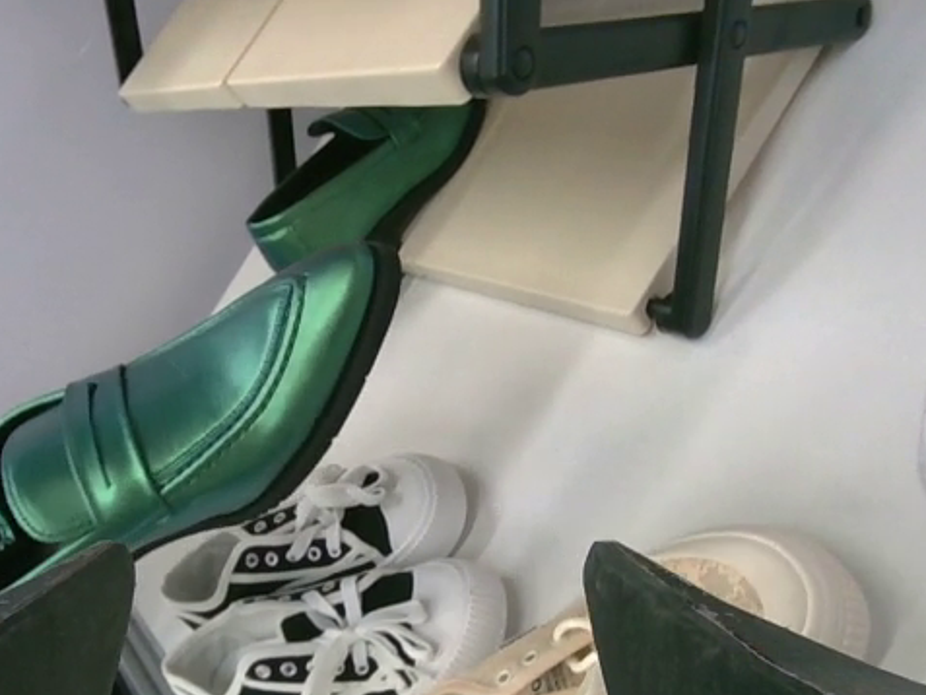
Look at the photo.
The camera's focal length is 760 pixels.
### If sunlight bounced off a mirror at the green shoe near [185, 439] and landed on the sneaker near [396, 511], which way in the frame would the reflected light travel, right or left?
Right

### Moving straight at a fixed speed, which of the sneaker or the green shoe would take the camera more seconds to touch?
The sneaker

### First claim: the green shoe is nearer the camera than the sneaker. Second claim: the sneaker is nearer the camera than the green shoe. Which is true, the second claim or the first claim?
The first claim

### On a centred gripper, which side is a bumper pad against the green shoe least needed, right or left?
Right

